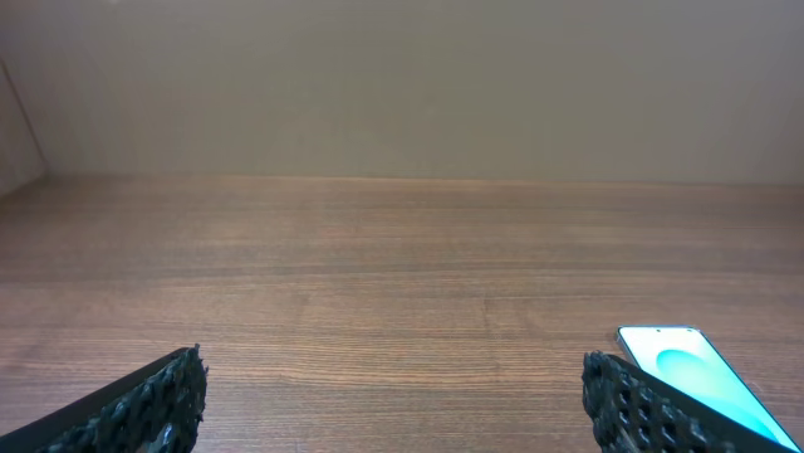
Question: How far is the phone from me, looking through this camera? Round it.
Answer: 13 in

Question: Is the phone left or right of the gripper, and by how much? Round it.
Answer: 8 in to the right

